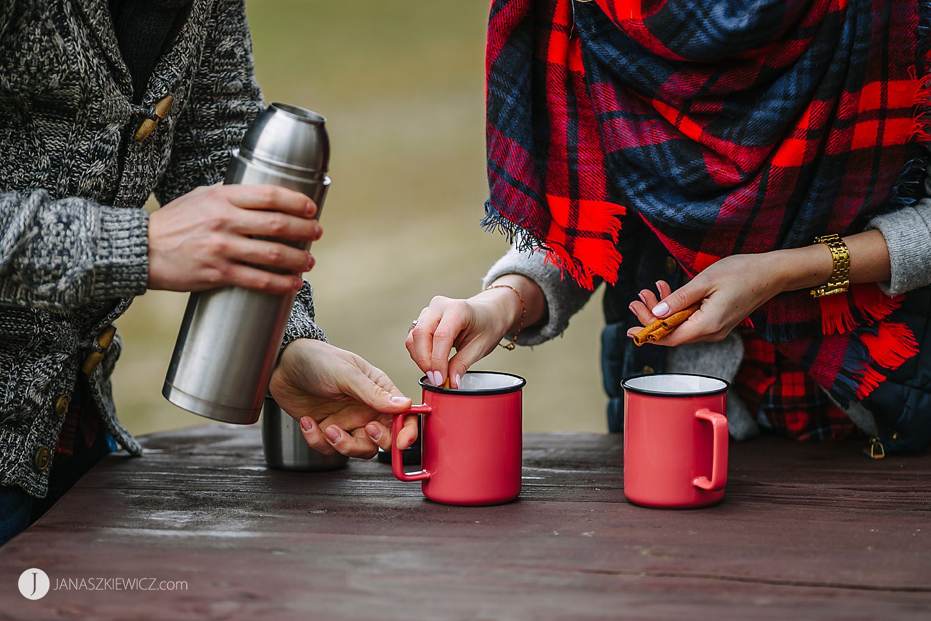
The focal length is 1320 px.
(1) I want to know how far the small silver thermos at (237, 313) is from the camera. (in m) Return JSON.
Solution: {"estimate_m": 0.952}
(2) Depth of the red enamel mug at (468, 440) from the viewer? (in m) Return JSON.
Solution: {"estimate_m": 1.013}
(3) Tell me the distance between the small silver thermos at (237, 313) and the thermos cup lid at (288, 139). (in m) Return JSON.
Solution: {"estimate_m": 0.132}
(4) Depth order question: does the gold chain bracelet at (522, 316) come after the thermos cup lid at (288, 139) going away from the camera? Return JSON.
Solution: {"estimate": true}
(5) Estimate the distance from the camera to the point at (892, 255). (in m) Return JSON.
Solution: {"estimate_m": 1.125}
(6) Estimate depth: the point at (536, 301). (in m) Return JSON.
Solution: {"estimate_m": 1.290}
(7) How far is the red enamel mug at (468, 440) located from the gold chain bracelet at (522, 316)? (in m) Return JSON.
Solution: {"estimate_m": 0.281}
